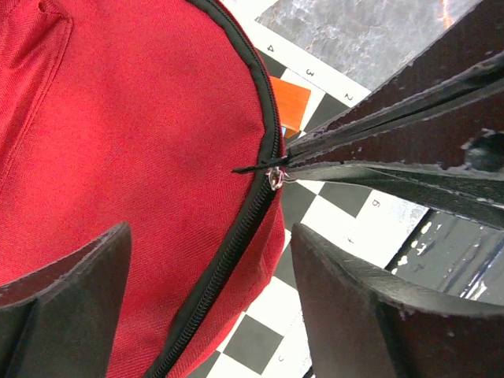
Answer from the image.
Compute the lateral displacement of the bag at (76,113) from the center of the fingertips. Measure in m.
Roughly 0.086 meters to the left.

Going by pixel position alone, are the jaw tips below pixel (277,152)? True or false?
True.

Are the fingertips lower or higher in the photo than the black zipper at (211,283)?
The fingertips are higher in the photo.

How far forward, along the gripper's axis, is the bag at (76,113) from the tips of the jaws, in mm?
96 millimeters in the pointing direction.

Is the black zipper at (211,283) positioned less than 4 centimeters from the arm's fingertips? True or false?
True

